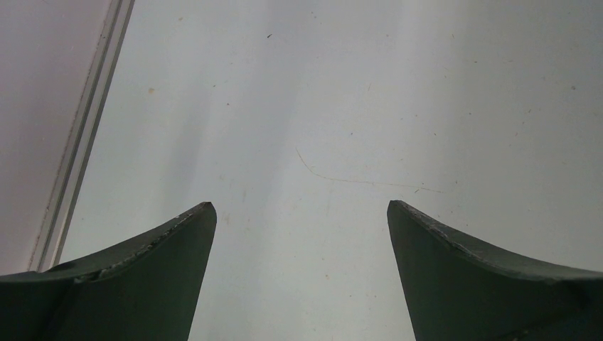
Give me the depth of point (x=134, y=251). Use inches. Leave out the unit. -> 3.4
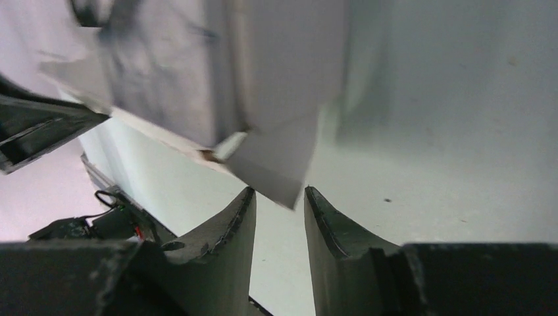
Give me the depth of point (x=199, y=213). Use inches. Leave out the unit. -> 12.9
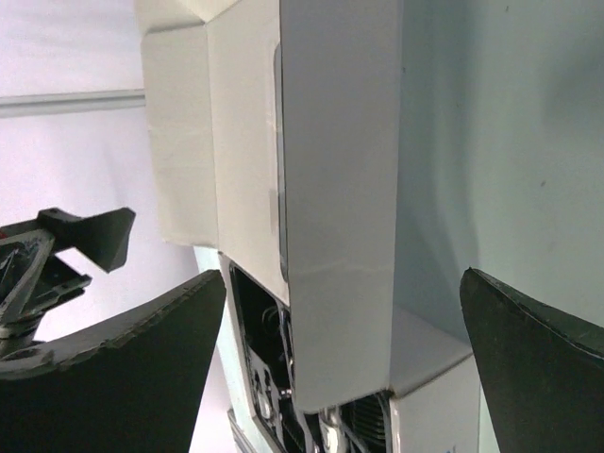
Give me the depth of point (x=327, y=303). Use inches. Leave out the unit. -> 6.0
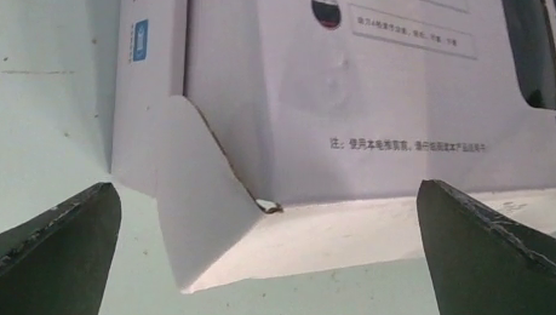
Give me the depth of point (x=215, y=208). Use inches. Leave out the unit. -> 6.6
